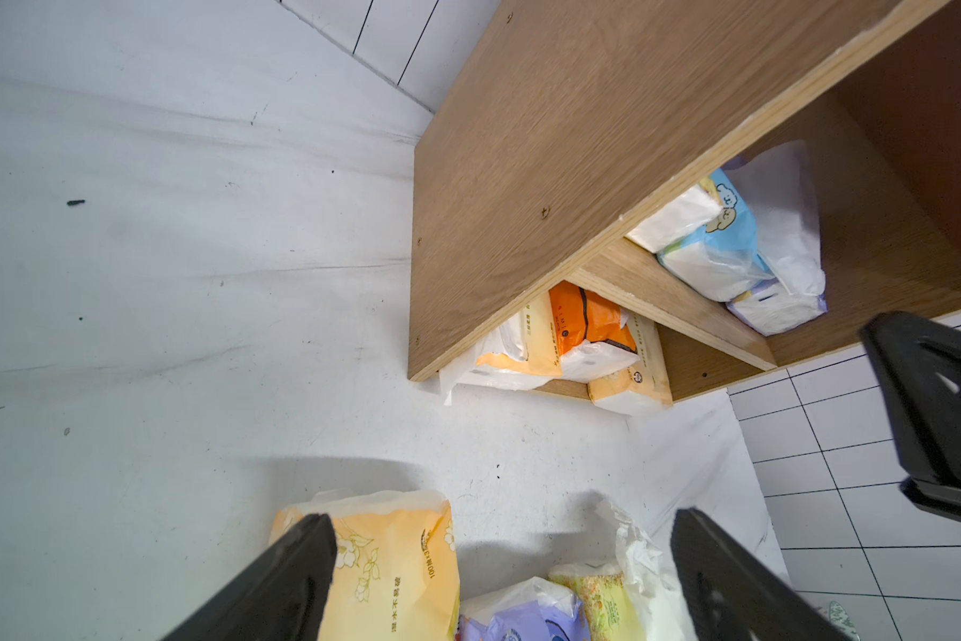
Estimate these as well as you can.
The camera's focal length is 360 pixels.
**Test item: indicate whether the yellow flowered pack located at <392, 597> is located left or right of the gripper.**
left

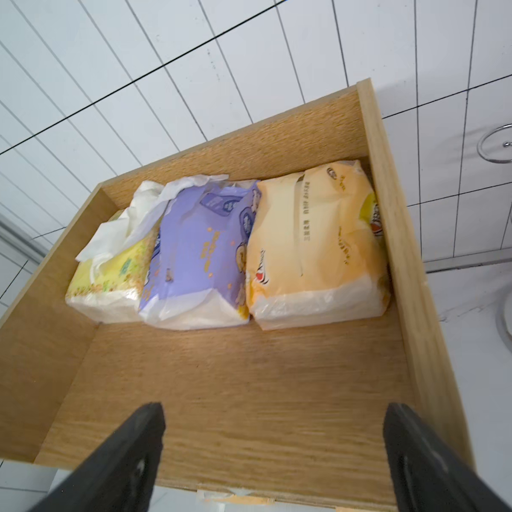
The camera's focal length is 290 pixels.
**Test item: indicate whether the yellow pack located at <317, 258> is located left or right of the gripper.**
right

